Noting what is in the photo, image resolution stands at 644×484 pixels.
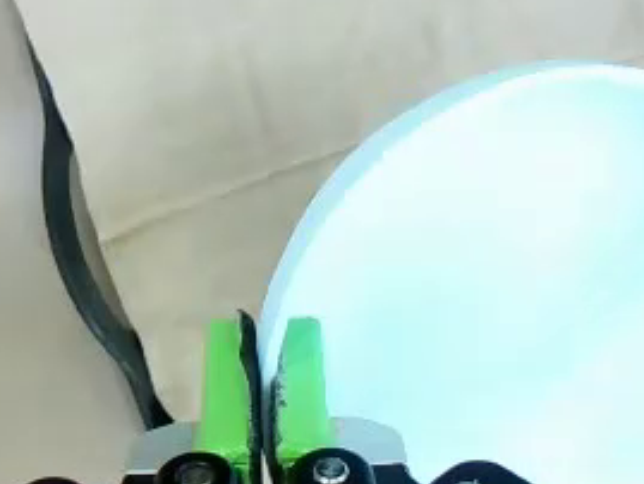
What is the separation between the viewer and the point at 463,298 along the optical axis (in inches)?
6.79

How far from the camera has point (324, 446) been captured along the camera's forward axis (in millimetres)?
119

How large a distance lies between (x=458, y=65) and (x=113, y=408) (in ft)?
0.756

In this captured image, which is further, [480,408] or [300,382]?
[480,408]

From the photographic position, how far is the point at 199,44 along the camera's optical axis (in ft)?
1.219

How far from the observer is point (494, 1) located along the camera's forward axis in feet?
1.300

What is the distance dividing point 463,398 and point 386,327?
2.7 centimetres

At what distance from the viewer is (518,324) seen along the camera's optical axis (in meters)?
0.178

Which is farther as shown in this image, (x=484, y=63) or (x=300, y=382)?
(x=484, y=63)

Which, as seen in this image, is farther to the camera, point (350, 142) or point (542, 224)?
point (350, 142)

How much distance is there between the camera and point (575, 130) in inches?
6.33

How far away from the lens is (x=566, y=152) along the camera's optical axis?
0.163 m

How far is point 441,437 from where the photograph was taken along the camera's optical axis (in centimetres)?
18.2

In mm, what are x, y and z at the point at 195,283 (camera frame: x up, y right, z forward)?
(-19, -57, 387)

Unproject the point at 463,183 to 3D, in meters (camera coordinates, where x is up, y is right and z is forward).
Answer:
(0.011, 0.026, 0.161)

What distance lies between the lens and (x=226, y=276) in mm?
389

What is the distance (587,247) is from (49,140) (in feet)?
0.821

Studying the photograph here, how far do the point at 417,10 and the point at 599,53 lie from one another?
9.7 cm

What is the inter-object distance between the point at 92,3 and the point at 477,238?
0.811 ft

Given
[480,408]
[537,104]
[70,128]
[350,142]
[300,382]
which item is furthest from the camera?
[350,142]

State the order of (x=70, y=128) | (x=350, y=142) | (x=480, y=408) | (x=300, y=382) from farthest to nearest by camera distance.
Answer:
(x=350, y=142) → (x=70, y=128) → (x=480, y=408) → (x=300, y=382)

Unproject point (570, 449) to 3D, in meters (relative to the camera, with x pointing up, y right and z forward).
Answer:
(-0.048, 0.056, 0.189)

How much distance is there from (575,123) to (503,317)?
0.141 ft
